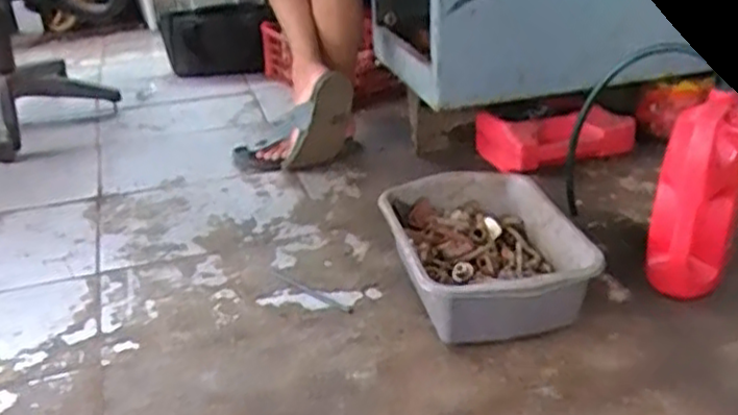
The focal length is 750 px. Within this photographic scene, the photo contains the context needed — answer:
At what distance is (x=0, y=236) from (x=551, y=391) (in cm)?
90.1

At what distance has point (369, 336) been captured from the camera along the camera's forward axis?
1.04 m

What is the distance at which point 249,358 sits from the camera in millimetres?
1000

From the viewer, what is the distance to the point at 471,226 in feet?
3.63

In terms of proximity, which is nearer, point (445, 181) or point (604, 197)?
point (445, 181)

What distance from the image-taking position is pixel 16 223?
1246 millimetres

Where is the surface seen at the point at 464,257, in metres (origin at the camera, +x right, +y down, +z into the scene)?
(0.134, 0.069, 1.049)

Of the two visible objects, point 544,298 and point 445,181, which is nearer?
point 544,298

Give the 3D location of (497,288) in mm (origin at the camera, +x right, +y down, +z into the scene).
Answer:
(161, 101, 934)

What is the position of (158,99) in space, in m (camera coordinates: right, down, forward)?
(-0.456, -0.234, 1.628)

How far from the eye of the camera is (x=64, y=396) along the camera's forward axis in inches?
37.82

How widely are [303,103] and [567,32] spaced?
1.507 ft

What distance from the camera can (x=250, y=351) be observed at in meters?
1.01

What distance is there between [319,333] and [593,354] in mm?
369

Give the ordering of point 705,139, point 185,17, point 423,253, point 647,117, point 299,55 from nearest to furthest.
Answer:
point 705,139
point 423,253
point 299,55
point 647,117
point 185,17

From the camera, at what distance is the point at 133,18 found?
170.6 centimetres

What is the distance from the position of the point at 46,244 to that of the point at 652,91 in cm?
107.9

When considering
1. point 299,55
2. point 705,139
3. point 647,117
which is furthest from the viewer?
point 647,117

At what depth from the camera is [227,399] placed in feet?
3.10

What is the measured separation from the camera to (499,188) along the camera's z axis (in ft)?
3.83

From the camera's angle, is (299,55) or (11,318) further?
(299,55)

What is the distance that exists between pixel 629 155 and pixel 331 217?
1.858ft

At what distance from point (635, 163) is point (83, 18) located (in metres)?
1.11
